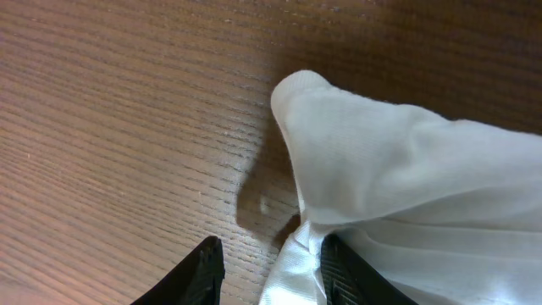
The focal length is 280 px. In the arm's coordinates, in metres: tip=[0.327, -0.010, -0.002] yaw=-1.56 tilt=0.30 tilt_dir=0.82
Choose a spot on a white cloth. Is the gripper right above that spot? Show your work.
White cloth: at (418, 182)
Spot straight below the gripper: (277, 232)
Offset right in the image ≈ 0.044 m
Offset up in the image ≈ 0.029 m
Image right, in the arm's axes = (cos(yaw), sin(yaw)) = (cos(-1.56), sin(-1.56)) = (0.011, -1.000)
Image up, in the arm's axes = (-sin(yaw), cos(yaw)) = (1.000, 0.011)
Move = offset right × image right + offset up × image up = 0.044 × (0.011, -1.000) + 0.029 × (1.000, 0.011) = (0.029, -0.044) m
Goal = tip + move = (0.327, -0.010) + (0.029, -0.044) = (0.356, -0.054) m
Length of the move = √(0.029² + (-0.044)²) = 0.053 m
Lined up (within 0.02 m)? 0.053 ≥ 0.02, so no
